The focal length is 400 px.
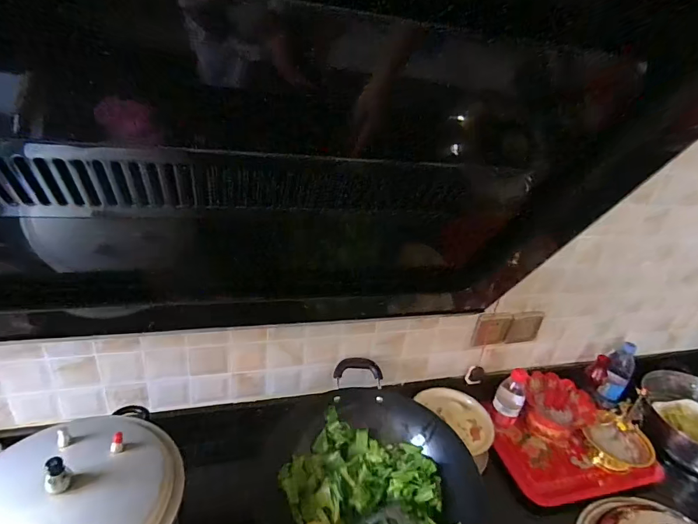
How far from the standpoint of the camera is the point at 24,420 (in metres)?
0.735

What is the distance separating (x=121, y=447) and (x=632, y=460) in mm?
1062

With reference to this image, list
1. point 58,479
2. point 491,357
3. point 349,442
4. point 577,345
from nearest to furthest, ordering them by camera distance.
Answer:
point 58,479 → point 349,442 → point 491,357 → point 577,345

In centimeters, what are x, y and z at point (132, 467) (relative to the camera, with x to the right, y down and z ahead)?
(-28.8, 27.2, 53.5)

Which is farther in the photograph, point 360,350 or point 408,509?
point 360,350

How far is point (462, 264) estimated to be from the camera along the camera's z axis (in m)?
0.705

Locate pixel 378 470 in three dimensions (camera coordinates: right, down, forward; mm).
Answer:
(54, 386, 747)

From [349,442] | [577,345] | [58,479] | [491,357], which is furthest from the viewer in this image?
[577,345]

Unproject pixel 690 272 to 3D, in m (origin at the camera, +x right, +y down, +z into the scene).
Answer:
(0.932, 0.028, 1.102)

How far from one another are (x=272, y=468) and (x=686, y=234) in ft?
3.752

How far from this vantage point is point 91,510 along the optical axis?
48.3 cm

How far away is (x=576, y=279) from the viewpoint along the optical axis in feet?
3.287

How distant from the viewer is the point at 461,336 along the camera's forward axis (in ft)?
3.046

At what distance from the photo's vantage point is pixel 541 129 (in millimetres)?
518

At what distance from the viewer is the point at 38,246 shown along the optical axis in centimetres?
70.7

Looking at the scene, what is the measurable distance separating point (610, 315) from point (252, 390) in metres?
0.966

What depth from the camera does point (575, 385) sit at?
1.046 m

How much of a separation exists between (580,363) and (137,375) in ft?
3.455

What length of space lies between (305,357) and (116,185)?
0.474m

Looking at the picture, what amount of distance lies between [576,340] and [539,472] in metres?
0.357

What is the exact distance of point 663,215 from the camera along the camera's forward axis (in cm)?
98.9

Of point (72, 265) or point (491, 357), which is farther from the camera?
point (491, 357)

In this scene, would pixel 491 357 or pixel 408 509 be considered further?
pixel 491 357
